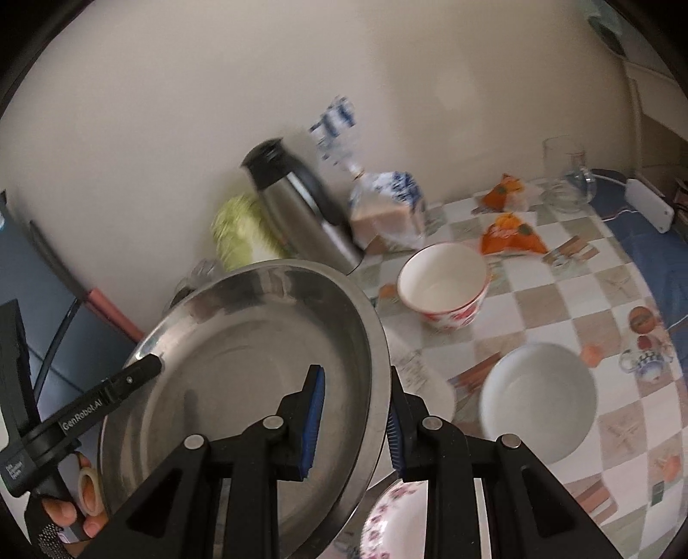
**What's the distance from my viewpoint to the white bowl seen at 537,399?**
197 millimeters

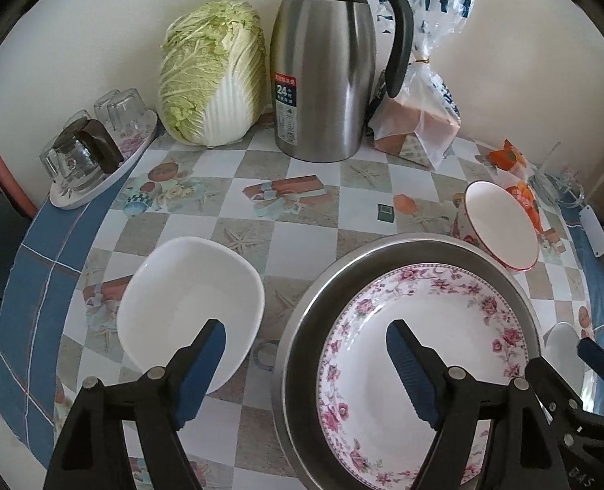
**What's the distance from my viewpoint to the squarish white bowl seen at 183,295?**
218 millimeters

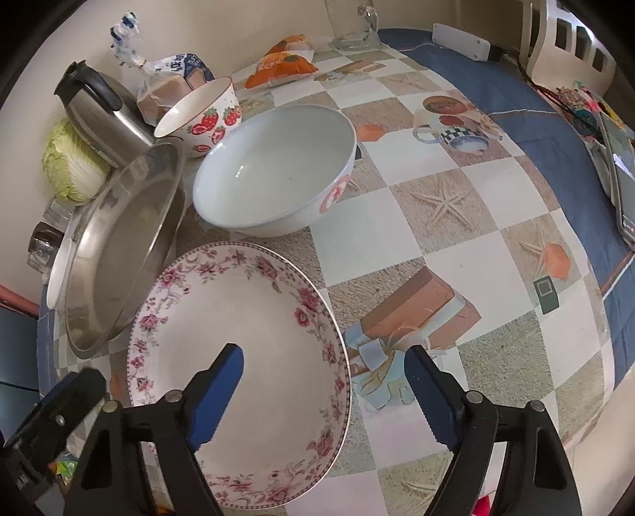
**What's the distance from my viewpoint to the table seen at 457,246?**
145 millimeters

